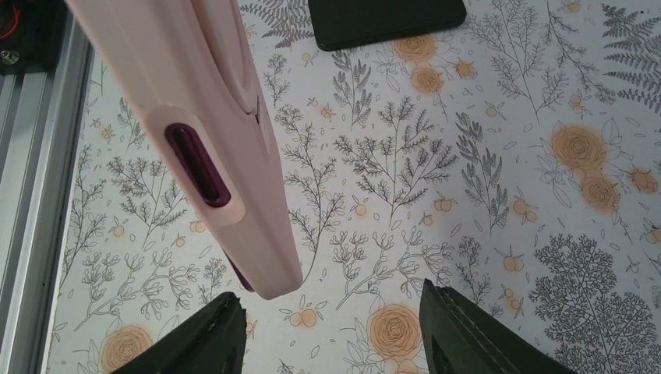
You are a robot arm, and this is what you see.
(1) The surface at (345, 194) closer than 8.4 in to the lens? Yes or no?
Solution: no
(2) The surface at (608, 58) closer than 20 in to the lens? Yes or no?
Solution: yes
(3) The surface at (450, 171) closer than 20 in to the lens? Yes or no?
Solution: yes
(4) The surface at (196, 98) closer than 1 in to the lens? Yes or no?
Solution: no
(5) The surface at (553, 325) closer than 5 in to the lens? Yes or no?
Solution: no
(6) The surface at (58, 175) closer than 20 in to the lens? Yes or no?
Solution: yes
